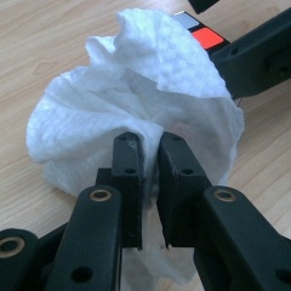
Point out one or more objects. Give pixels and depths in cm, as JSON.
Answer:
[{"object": "white wipe", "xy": [138, 109], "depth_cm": 9.5}]

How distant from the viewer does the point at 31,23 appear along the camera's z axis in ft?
0.773

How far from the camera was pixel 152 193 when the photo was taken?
92 millimetres

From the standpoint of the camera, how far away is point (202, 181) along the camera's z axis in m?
0.073

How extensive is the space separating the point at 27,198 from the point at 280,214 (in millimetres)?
138

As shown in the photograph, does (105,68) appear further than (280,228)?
No

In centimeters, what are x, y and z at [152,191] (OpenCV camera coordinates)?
(0.2, 1.6, 9.2)

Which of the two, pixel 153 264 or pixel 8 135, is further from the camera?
pixel 8 135

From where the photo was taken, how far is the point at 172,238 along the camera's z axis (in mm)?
77

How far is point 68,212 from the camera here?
13.8 cm

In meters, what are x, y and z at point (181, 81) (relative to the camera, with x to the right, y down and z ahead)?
(0.012, -0.022, 0.090)

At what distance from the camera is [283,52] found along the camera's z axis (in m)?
0.131

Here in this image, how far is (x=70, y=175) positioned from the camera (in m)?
0.111

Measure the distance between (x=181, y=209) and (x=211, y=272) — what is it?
0.017m

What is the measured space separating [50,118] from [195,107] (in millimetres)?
58

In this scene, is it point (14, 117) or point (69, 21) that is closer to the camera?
point (14, 117)

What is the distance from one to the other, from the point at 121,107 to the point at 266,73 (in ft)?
0.278

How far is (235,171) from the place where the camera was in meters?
0.159
